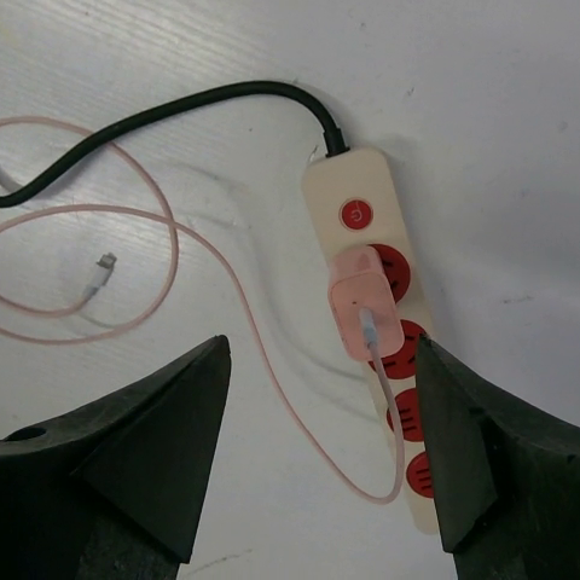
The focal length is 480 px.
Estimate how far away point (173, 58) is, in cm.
24.7
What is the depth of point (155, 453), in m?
0.090
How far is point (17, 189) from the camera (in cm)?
27.0
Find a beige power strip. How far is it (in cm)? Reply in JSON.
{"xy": [349, 193], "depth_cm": 24.0}
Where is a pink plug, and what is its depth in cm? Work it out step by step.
Location: (358, 280)
Edge pixels: (334, 313), (391, 295)
Apparent size = sqrt((391 - 334)^2 + (313 - 295)^2) = 60 px
Physical size ≈ 2.6 cm
Depth = focal length * physical size / apparent size = 480 * 2.6 / 60 = 20.8 cm
